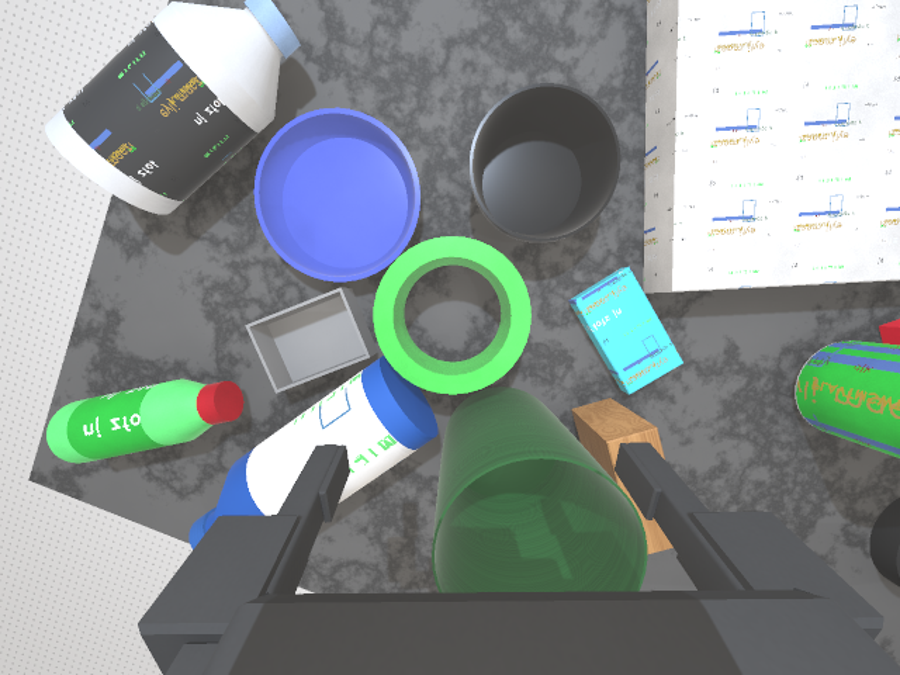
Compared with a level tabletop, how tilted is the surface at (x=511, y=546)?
~89°

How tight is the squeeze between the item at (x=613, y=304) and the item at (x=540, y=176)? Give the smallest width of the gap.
~0.045 m

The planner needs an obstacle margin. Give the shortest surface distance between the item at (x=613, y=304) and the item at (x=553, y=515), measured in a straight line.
~0.056 m

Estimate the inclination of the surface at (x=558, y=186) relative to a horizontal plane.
~0°

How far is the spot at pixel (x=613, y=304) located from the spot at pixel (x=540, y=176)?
~0.108 m

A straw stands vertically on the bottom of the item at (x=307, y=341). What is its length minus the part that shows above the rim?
~0.023 m

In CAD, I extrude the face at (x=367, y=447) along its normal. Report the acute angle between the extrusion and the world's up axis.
~12°

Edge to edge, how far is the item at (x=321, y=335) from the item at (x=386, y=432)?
~0.005 m

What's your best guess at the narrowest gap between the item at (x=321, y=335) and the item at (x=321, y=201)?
~0.004 m

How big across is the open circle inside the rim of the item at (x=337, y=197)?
~0.110 m

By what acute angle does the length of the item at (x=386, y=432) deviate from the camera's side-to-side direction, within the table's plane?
~36°

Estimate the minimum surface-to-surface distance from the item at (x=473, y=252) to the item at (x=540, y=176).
~0.014 m

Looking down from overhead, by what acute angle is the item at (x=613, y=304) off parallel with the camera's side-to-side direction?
~58°

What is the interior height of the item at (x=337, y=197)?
~0.017 m

